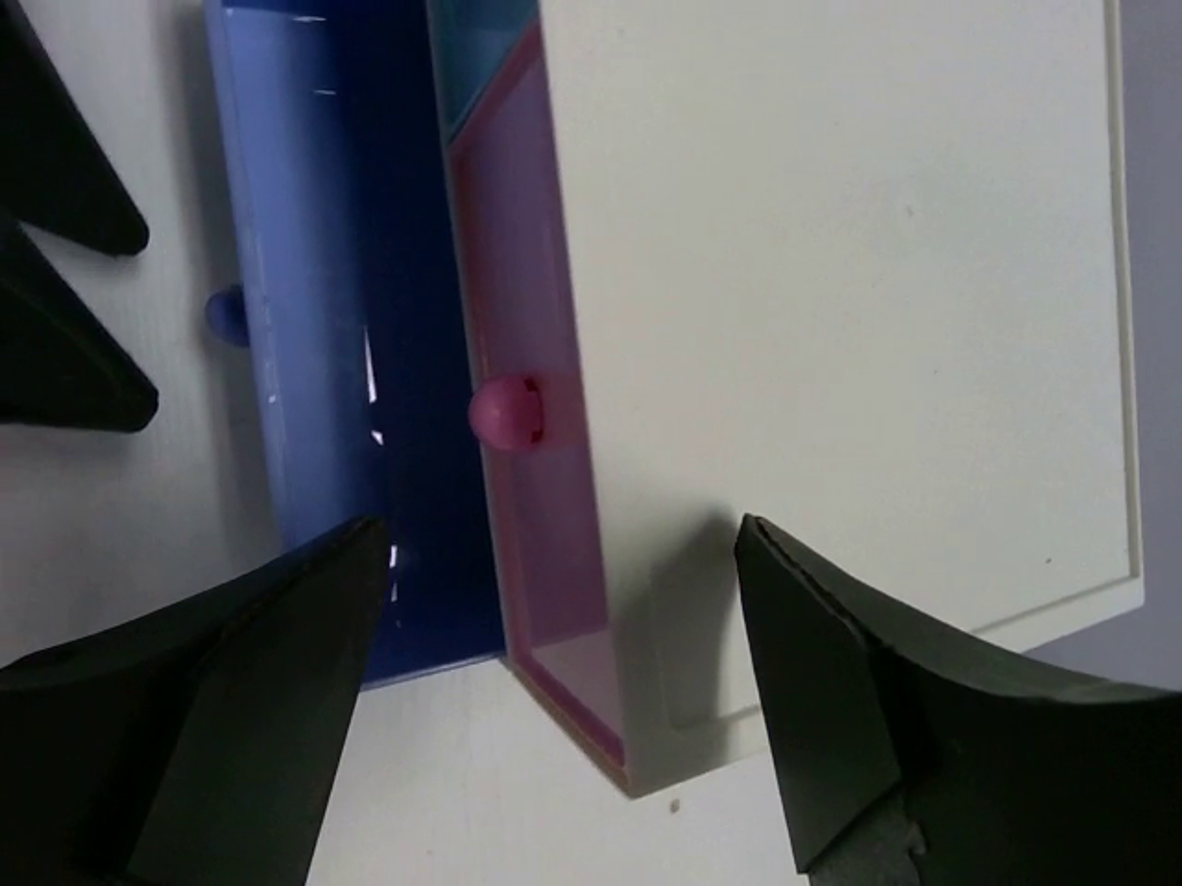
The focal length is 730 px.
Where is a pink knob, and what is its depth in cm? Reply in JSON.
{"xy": [505, 410], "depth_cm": 16.5}
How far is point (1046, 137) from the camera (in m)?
0.183
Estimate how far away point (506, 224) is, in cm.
16.9
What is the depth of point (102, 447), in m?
0.237
